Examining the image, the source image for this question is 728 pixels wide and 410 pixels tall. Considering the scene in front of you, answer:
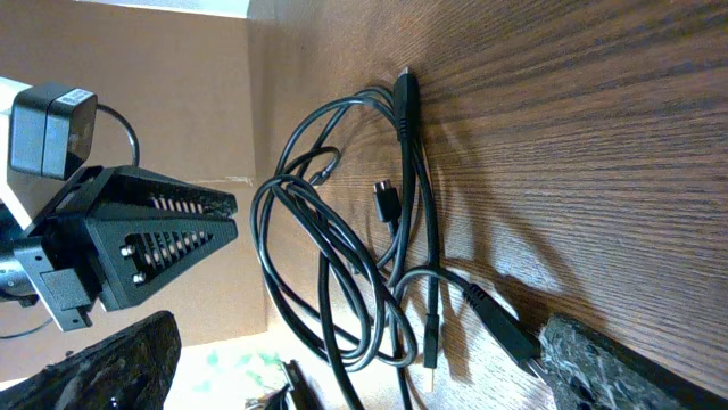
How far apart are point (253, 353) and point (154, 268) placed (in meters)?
2.698

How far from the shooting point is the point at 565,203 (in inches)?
5.16

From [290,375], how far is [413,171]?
1.681ft

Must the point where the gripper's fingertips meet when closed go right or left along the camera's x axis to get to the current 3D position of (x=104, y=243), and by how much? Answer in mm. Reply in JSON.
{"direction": "left", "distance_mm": 145}

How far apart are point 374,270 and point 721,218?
147mm

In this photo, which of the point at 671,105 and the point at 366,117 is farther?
the point at 366,117

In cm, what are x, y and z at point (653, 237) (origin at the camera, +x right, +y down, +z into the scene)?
(8.5, 1.0, 10.6)

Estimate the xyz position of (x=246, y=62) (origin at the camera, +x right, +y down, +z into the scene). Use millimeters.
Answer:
(-294, -363, 945)

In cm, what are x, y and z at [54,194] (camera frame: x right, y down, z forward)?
(-18.3, -0.6, 21.8)

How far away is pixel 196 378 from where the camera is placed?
2.488m

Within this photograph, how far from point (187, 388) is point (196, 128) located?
225.4cm

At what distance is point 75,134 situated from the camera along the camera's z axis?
20.1 cm

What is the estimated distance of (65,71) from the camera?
800 mm

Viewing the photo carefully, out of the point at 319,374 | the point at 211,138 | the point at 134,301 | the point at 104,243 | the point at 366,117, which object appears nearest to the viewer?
the point at 104,243

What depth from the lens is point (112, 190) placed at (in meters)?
0.246

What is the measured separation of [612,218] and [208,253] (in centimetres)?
22.5

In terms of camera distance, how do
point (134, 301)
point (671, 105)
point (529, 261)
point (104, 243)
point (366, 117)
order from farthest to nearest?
point (366, 117) > point (134, 301) > point (104, 243) > point (529, 261) > point (671, 105)

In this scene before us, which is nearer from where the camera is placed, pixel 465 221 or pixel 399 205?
pixel 465 221

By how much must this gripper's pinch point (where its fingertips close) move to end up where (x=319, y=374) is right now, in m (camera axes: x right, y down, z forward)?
(-0.055, 0.190, 0.391)

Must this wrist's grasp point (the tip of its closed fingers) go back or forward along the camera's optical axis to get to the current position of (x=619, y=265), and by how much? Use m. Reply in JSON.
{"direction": "forward", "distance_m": 0.020}

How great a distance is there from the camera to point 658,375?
0.208 ft

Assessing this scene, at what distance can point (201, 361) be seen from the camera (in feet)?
8.212

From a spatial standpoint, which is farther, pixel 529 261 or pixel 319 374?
pixel 319 374

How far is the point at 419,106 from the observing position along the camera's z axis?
0.216 meters

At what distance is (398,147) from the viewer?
243 mm

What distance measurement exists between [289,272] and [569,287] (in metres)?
0.545

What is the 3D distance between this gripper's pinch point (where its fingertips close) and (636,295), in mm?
86
